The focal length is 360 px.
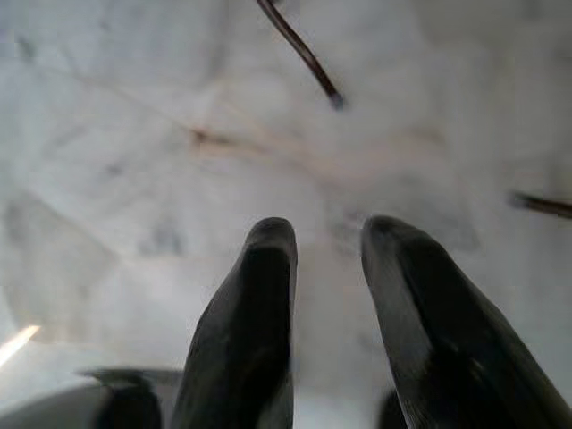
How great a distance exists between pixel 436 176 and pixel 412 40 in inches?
12.37

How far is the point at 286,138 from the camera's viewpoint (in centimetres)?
80.6

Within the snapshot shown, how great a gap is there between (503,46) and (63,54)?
1.129 metres

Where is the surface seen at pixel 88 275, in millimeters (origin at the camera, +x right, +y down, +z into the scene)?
(-446, 143, 809)

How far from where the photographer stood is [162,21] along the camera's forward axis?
0.949 metres

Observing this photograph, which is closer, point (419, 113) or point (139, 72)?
point (419, 113)

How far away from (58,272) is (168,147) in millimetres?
382

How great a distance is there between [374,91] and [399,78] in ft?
0.212

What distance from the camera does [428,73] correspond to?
795 millimetres

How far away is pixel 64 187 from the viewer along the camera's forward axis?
2.904 ft

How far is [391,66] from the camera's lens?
31.71 inches

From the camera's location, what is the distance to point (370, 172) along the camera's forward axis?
77.7cm

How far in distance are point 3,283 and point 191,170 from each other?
528 mm

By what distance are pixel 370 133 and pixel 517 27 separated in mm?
402

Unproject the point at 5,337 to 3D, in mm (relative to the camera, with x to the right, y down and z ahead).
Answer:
(-633, 282, 813)

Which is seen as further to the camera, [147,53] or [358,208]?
[147,53]

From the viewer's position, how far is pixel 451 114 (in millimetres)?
783

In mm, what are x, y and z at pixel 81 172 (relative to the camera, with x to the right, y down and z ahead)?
(-505, -98, 884)

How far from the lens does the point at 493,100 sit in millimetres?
782

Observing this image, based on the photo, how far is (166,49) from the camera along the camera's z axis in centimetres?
92.0

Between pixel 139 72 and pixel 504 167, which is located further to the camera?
pixel 139 72
